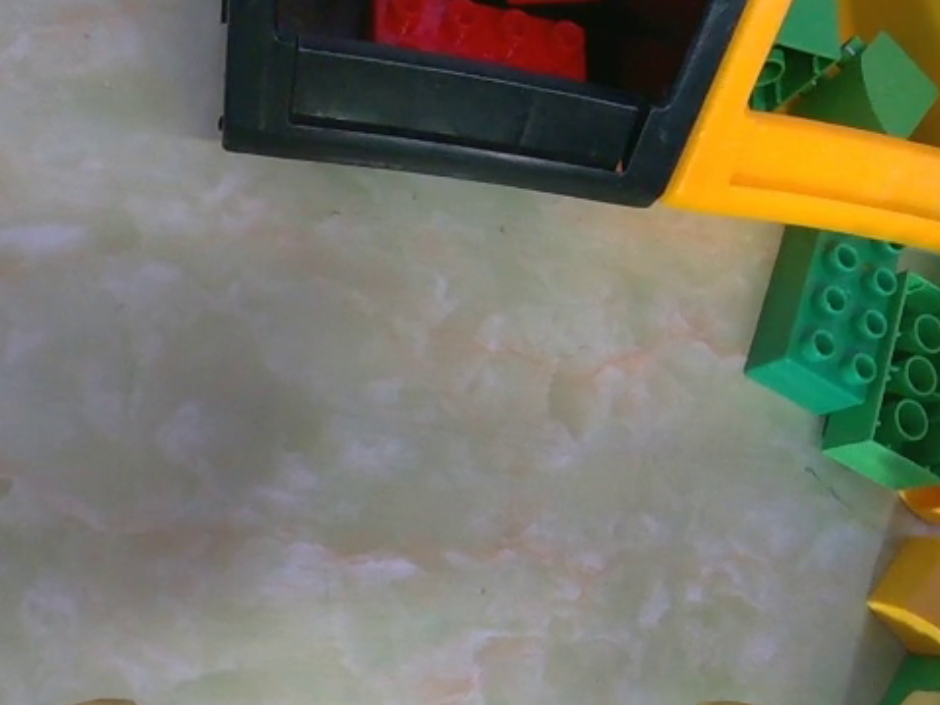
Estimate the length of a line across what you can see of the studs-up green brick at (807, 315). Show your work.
Actual size ≈ 4.0 cm
Endpoints: (763, 302), (889, 339)
Size in the image = sqrt((889 - 763)^2 + (339 - 302)^2) = 131 px
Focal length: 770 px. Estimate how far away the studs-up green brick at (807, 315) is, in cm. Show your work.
Distance = focal length * actual size / size in the image = 770 * 4.0 / 131 = 23.5 cm
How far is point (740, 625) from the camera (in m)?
0.235
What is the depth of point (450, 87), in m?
0.188
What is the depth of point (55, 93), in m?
0.202
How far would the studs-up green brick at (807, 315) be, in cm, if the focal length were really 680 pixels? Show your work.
Distance = focal length * actual size / size in the image = 680 * 4.0 / 131 = 20.8 cm
